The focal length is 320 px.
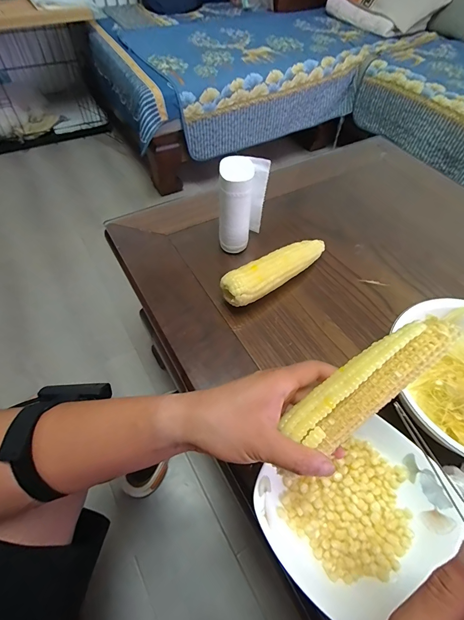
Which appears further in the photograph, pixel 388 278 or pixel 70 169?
pixel 70 169

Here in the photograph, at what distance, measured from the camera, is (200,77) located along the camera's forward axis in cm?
114.4

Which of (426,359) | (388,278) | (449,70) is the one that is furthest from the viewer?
(449,70)

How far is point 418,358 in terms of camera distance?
257mm

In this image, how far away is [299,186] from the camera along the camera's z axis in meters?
0.69

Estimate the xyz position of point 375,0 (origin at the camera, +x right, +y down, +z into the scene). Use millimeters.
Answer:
(658, -1414, 1462)

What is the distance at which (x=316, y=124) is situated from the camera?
1482 mm

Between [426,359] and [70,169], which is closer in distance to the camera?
[426,359]

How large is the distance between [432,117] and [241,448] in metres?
1.47

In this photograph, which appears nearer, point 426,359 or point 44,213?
point 426,359

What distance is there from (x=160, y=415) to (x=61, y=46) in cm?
185.8

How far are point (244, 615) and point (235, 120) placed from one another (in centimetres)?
151.6

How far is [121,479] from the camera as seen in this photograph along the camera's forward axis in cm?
74.9

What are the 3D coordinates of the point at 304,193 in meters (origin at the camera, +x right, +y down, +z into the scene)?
(0.154, -0.248, 0.679)

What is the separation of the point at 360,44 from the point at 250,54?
1.726 ft

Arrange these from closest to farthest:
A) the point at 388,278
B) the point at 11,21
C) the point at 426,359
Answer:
the point at 426,359 < the point at 388,278 < the point at 11,21

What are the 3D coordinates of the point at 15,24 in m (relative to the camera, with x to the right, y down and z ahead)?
(-0.792, -1.042, 1.166)

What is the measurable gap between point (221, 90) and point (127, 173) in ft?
1.91

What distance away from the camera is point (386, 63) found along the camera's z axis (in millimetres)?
1299

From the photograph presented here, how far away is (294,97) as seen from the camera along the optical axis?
1.32 meters

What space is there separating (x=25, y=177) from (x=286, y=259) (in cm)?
129.9

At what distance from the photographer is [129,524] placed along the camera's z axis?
75.3 centimetres

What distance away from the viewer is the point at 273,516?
1.015ft
